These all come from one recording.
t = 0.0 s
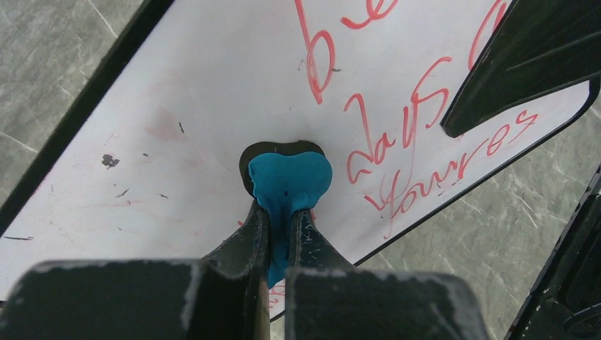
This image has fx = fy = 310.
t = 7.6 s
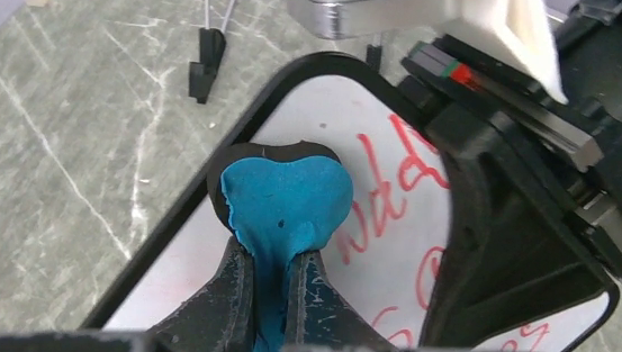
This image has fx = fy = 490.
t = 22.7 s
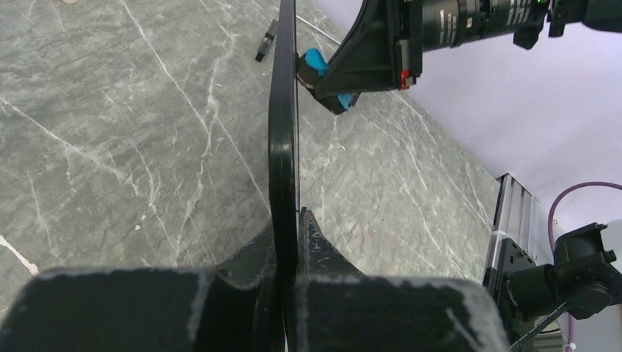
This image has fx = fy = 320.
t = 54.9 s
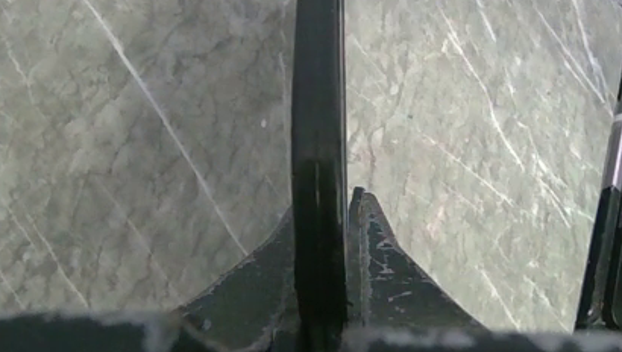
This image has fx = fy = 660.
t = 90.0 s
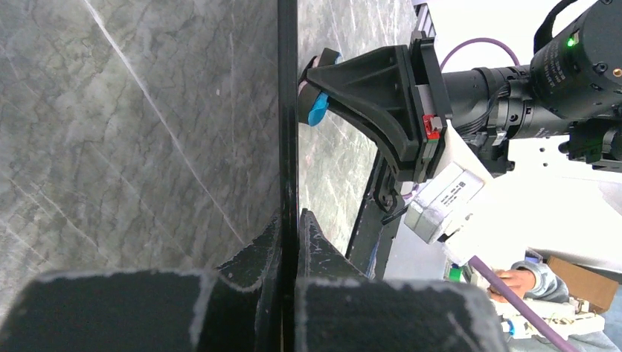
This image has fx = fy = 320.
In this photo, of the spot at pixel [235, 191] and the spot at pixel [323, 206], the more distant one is the spot at pixel [323, 206].
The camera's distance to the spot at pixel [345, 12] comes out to 37.0 cm.
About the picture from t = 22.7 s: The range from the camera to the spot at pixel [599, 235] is 37.2 cm.
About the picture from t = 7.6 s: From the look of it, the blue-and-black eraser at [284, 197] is 12.8 cm from the camera.
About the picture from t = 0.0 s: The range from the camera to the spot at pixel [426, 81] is 13.2 cm.
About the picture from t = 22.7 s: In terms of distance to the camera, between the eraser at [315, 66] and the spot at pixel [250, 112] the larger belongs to the spot at pixel [250, 112].
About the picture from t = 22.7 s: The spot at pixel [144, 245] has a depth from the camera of 26.8 cm.
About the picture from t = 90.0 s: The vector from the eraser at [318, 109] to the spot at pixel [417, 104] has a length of 8.5 cm.
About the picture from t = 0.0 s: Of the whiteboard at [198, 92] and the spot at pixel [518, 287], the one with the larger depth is the spot at pixel [518, 287].
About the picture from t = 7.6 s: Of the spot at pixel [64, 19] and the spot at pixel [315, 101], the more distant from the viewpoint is the spot at pixel [64, 19].
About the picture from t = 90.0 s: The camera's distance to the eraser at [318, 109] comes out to 27.6 cm.
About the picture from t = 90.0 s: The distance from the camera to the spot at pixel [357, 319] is 3.1 cm.
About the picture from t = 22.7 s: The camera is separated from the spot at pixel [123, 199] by 27.8 cm.
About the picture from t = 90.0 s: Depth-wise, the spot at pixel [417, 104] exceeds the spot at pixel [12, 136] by 7.7 cm.
